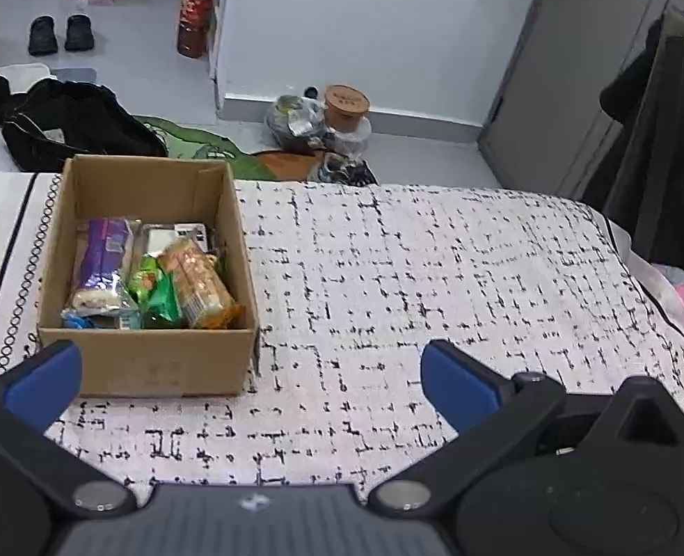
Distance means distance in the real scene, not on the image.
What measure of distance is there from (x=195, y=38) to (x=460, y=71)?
94.6 centimetres

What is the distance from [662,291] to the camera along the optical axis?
2.016 feet

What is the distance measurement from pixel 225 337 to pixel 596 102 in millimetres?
1311

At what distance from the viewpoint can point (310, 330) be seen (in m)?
0.49

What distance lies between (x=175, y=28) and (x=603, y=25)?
5.318ft

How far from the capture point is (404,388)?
0.47m

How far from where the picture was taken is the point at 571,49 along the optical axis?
1.32 metres

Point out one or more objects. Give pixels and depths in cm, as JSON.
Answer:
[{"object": "patterned bedcover", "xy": [398, 258], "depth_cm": 58.5}, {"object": "cardboard box", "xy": [147, 362], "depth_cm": 34.7}]

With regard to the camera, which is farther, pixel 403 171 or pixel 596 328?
pixel 403 171

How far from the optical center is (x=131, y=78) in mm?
1554

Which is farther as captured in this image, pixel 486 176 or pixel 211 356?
pixel 486 176

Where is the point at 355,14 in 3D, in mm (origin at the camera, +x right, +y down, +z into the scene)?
(63, -769, 1390)

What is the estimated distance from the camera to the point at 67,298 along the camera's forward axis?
401mm

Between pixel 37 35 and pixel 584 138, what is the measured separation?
1.86m

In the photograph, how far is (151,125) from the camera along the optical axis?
4.596ft

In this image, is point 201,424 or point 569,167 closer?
point 201,424

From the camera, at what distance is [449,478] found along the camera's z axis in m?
0.07

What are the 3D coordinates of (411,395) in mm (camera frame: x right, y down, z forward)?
(66, 108, 468)
